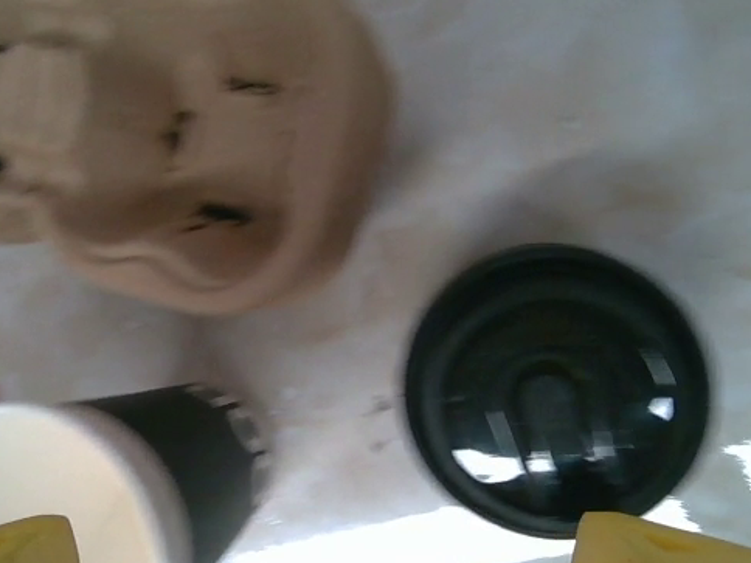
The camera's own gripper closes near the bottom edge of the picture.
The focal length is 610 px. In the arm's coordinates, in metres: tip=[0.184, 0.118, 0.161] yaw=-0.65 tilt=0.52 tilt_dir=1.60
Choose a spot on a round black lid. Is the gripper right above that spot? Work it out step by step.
Round black lid: pixel (554, 385)
Where the gripper would land: (432, 413)
Gap right in the image: about 0.034 m
Gap up in the image: about 0.010 m
Image right, in the arm's axes = (cos(yaw), sin(yaw)) = (cos(-0.65), sin(-0.65)) = (0.796, -0.605)
Image up, in the arm's axes = (-sin(yaw), cos(yaw)) = (0.605, 0.796)
Move = gap right * image right + gap up * image up = 0.034 * (0.796, -0.605) + 0.010 * (0.605, 0.796) = (0.033, -0.013) m
Goal = tip + move = (0.184, 0.118) + (0.033, -0.013) = (0.217, 0.105) m
Distance to move = sqrt(0.033^2 + (-0.013)^2) = 0.035 m
Lined up (within 0.02 m)? 0.035 >= 0.02, so no
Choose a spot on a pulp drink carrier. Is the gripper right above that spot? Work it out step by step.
Pulp drink carrier: pixel (135, 137)
Where the gripper would land: (432, 413)
Gap right in the image: about -0.100 m
Gap up in the image: about 0.090 m
Image right, in the arm's axes = (cos(yaw), sin(yaw)) = (cos(-0.65), sin(-0.65)) = (0.796, -0.605)
Image up, in the arm's axes = (-sin(yaw), cos(yaw)) = (0.605, 0.796)
Move = gap right * image right + gap up * image up = -0.100 * (0.796, -0.605) + 0.090 * (0.605, 0.796) = (-0.025, 0.132) m
Goal = tip + move = (0.184, 0.118) + (-0.025, 0.132) = (0.159, 0.250) m
Distance to move = sqrt((-0.025)^2 + 0.132^2) = 0.134 m
Lined up (within 0.02 m)? 0.134 >= 0.02, so no
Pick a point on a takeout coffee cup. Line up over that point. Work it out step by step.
Takeout coffee cup: pixel (104, 509)
Where the gripper would land: (432, 413)
Gap right in the image: about -0.078 m
Gap up in the image: about -0.021 m
Image right, in the arm's axes = (cos(yaw), sin(yaw)) = (cos(-0.65), sin(-0.65)) = (0.796, -0.605)
Image up, in the arm's axes = (-sin(yaw), cos(yaw)) = (0.605, 0.796)
Move = gap right * image right + gap up * image up = -0.078 * (0.796, -0.605) + (-0.021) * (0.605, 0.796) = (-0.075, 0.030) m
Goal = tip + move = (0.184, 0.118) + (-0.075, 0.030) = (0.109, 0.148) m
Distance to move = sqrt((-0.075)^2 + 0.030^2) = 0.081 m
Already lined up (within 0.02 m)? 0.081 >= 0.02, so no
